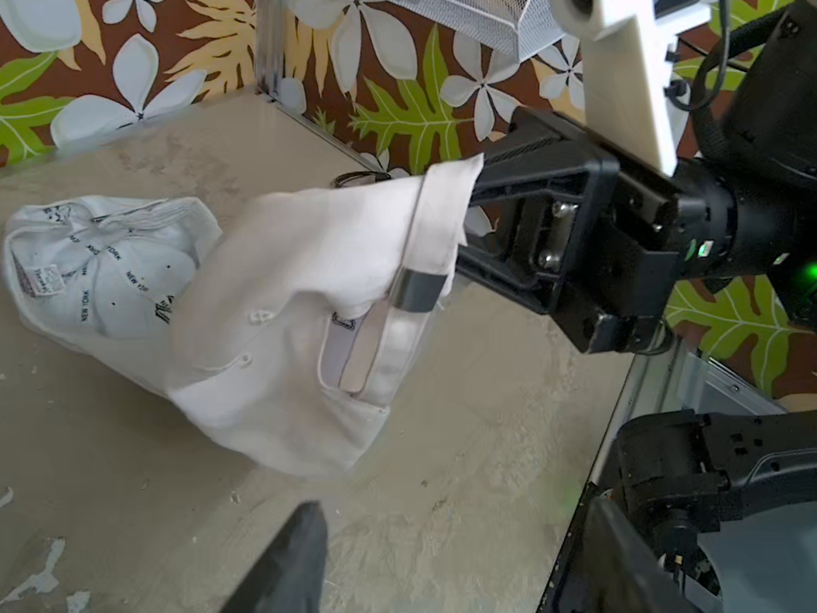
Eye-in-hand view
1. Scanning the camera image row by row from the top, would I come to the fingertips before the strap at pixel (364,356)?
No.
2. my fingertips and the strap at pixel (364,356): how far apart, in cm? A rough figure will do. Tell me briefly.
Measured at the fingertips, my distance to the strap at pixel (364,356) is 10 cm.
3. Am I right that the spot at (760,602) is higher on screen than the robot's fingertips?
No.
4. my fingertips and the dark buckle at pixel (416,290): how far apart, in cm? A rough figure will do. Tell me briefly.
Measured at the fingertips, my distance to the dark buckle at pixel (416,290) is 9 cm.
